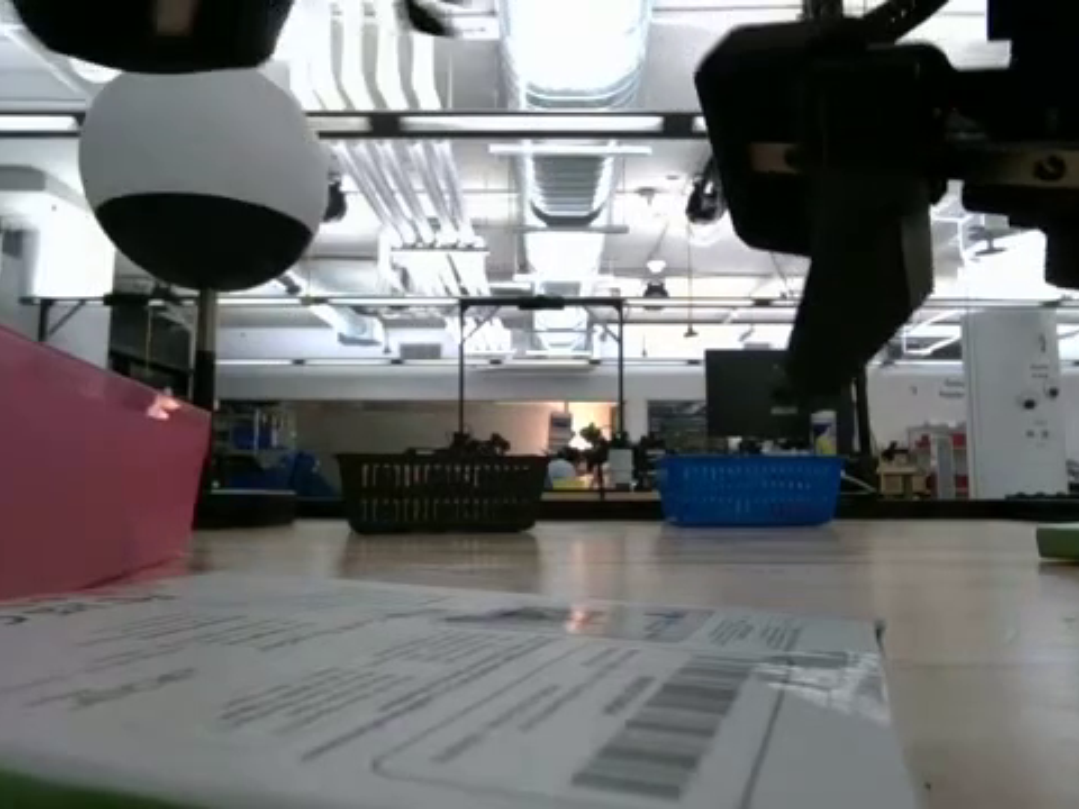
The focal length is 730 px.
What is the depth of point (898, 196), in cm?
15.2
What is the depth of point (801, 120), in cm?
16.9
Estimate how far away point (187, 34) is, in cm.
19.6
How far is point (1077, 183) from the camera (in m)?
0.162
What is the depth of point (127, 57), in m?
0.189
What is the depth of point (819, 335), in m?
0.135
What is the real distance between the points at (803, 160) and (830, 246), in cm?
4.1
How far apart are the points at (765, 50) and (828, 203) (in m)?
0.048
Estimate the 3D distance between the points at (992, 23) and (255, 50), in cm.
18.9
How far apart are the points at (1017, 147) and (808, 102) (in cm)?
4.4
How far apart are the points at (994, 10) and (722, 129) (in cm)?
6.6
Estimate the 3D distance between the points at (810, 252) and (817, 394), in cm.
8.5
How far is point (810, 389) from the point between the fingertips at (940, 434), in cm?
2.4
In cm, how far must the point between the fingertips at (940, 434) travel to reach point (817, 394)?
2.4
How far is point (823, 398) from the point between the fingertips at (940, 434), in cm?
2.5
